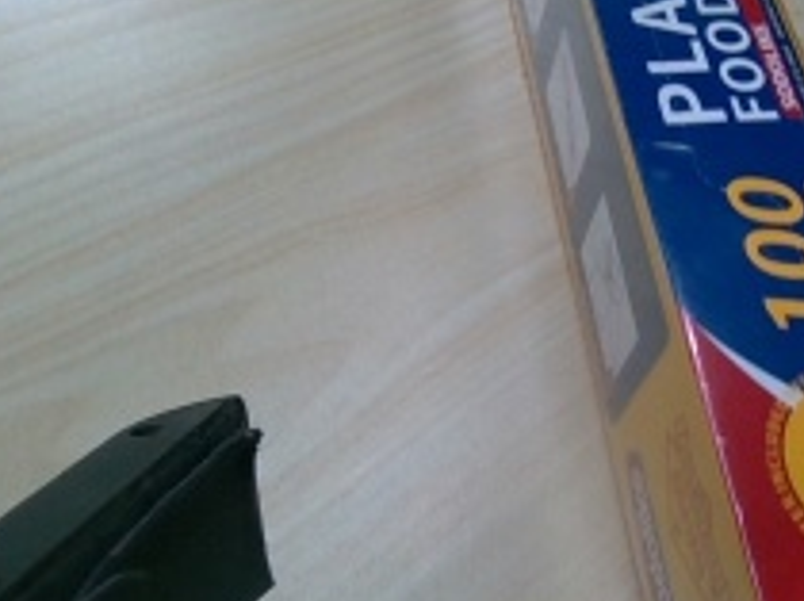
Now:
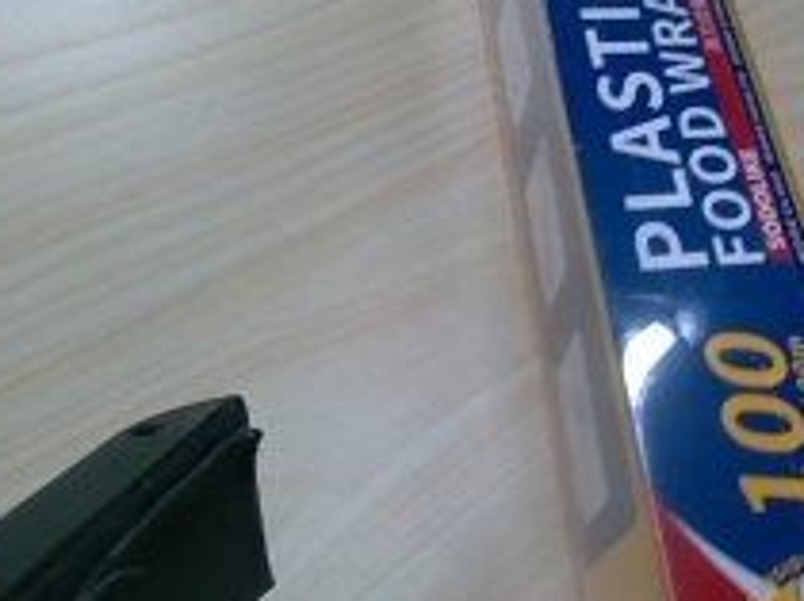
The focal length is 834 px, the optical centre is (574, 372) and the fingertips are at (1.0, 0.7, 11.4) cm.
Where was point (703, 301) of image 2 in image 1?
[723, 151]
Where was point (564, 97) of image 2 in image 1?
out of view
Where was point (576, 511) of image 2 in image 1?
[603, 367]
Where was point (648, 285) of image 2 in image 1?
[672, 136]
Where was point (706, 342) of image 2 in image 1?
[727, 185]
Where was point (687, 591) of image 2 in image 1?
[720, 392]
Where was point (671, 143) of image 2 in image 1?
[688, 18]
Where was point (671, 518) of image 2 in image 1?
[703, 332]
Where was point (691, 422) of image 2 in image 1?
[717, 252]
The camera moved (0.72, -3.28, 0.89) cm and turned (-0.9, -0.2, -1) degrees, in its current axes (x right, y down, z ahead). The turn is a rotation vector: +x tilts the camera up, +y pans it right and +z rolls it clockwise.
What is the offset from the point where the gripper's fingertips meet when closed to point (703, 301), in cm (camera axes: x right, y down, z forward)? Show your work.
Same point in image 1: (723, 151)
Lens distortion: small
With the camera's turn undone = (723, 151) rotated by (0.9, 0.2, 1) degrees = (731, 139)
Parallax in y = 139 - 301 = -162 px
Pixels from centre = 139 - 372 = -233 px
Depth = (focal length × move down - pixels from centre × move ahead) / parallax = (834 × (-3.28) - (-233) × 0.89) / (-162) = (-2735.52 - (-207.37)) / (-162) = -2528.15 / (-162) = 15.6 cm
Right of the camera = (x - centre x) × depth / focal length = (703 - 574) × 15.6 / 834 = 2.4 cm
Down from the camera = (y - centre y) × depth / focal length = (301 - 372) × 15.6 / 834 = -1.3 cm
Offset = (right, down, depth) - fingertips = (2.4, -1.3, 15.6) - (1.0, 0.7, 11.4) = (1.4, -2.0, 4.2) cm
If I closed now, would that point be between the fingertips? no
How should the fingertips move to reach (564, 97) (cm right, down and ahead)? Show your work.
Same point in image 1: out of view, so can't triangulate
Estimated depth ≈ 17.3 cm
Right of the camera = (x - centre x) × depth / focal length = (564 - 574) × 17.3 / 834 = -0.2 cm
Down from the camera = (y - centre y) × depth / focal length = (97 - 372) × 17.3 / 834 = -5.7 cm
Offset = (right, down, depth) - fingertips = (-0.2, -5.7, 17.3) - (1.0, 0.7, 11.4) = (-1.2, -6.4, 5.9) cm
If I closed now, would that point be between the fingertips? no
